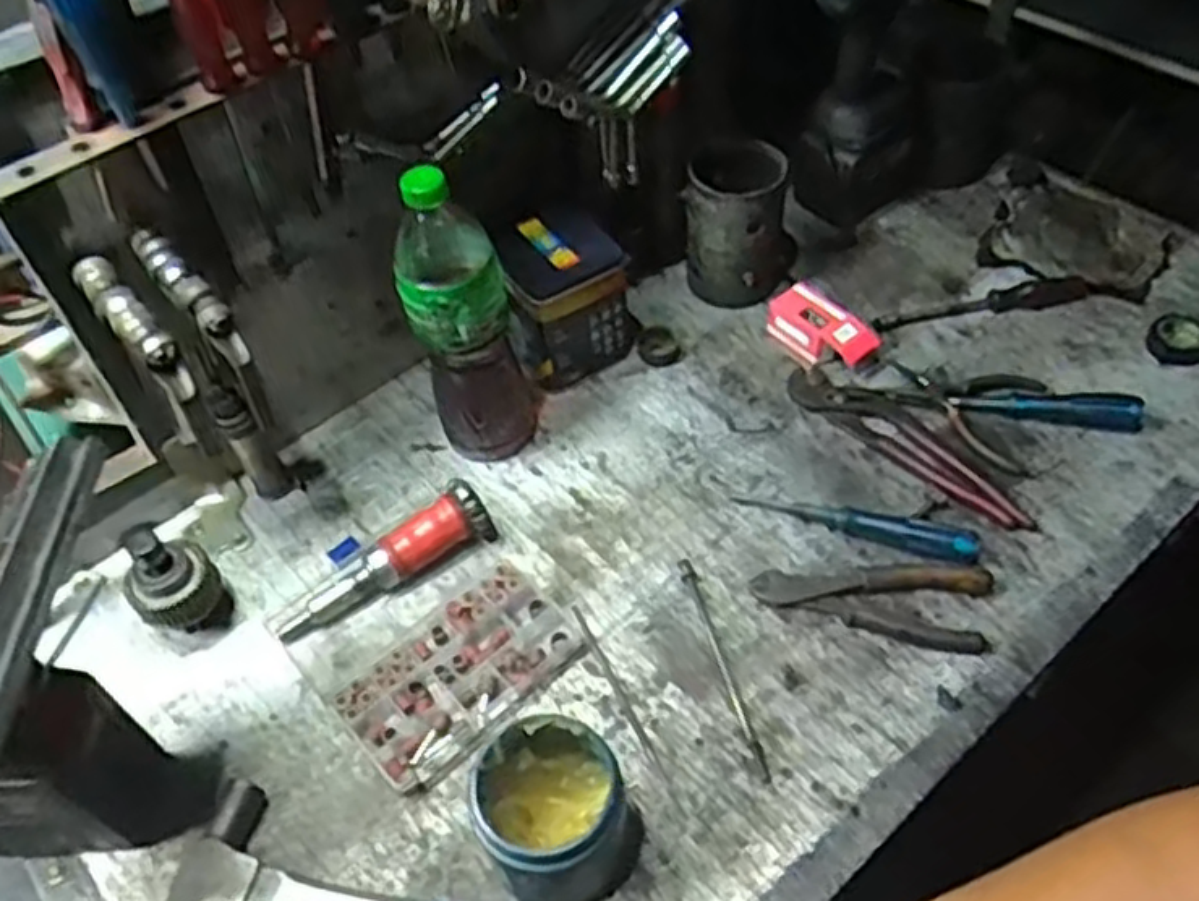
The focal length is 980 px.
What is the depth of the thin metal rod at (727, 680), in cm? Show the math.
Opposite edges: (682, 558), (770, 781)
Physical span across the line of sight: about 17.7 cm
Span in pixels = sqrt((770 - 682)^2 + (781 - 558)^2) = 240 px
Distance from the camera = focal length * physical span / span in pixels = 980 * 17.7 / 240 = 72.3 cm
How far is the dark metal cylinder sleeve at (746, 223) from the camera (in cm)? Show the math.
Opposite edges: (734, 140), (742, 308)
Physical span across the line of sight: about 16.1 cm
Span in pixels = sqrt((742 - 734)^2 + (308 - 140)^2) = 168 px
Distance from the camera = focal length * physical span / span in pixels = 980 * 16.1 / 168 = 93.9 cm
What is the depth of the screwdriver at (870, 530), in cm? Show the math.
Opposite edges: (731, 497), (981, 551)
Physical span across the line of sight: about 20.5 cm
Span in pixels = sqrt((981 - 731)^2 + (551 - 497)^2) = 256 px
Distance from the camera = focal length * physical span / span in pixels = 980 * 20.5 / 256 = 78.5 cm
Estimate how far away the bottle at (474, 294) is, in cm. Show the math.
Opposite edges: (411, 166), (508, 458)
Physical span across the line of sight: about 24.7 cm
Span in pixels = sqrt((508 - 411)^2 + (458 - 166)^2) = 308 px
Distance from the camera = focal length * physical span / span in pixels = 980 * 24.7 / 308 = 78.6 cm
